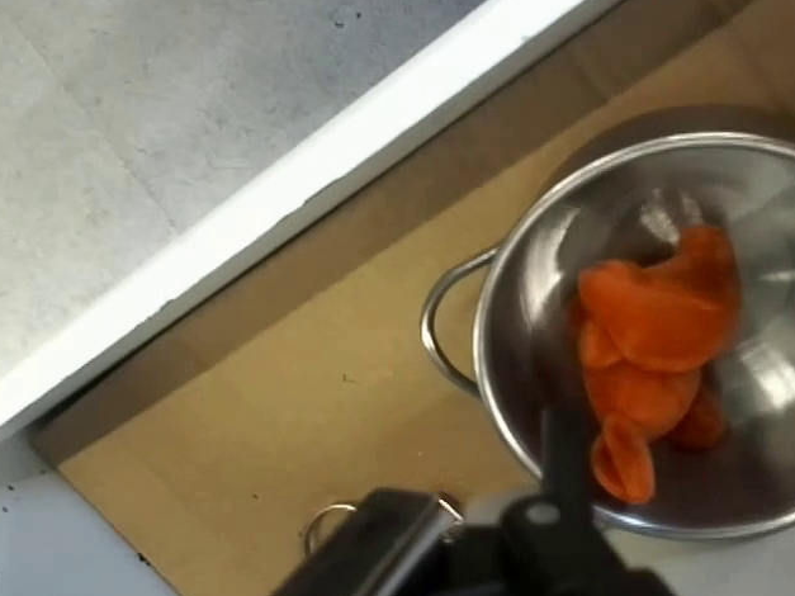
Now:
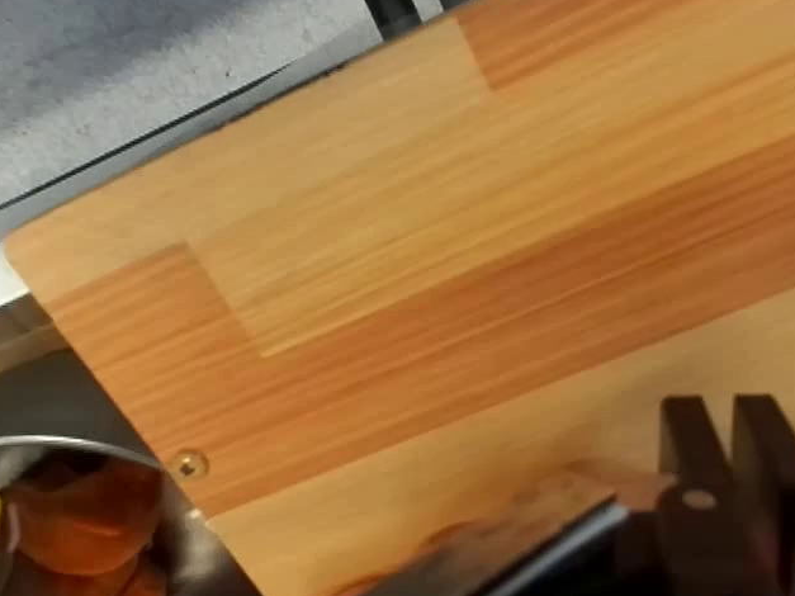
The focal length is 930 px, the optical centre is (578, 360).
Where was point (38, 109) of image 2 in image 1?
hidden
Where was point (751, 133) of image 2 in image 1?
out of view
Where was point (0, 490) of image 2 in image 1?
[601, 254]
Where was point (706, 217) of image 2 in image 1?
out of view
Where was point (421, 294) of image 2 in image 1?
out of view
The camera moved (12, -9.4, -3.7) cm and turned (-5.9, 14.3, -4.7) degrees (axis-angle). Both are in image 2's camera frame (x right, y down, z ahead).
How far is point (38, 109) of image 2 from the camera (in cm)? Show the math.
Same point in image 1: hidden, so can't triangulate
Estimated depth ≈ 75.4 cm
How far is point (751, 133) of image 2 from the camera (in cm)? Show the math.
Same point in image 1: out of view, so can't triangulate
Estimated depth ≈ 18.2 cm
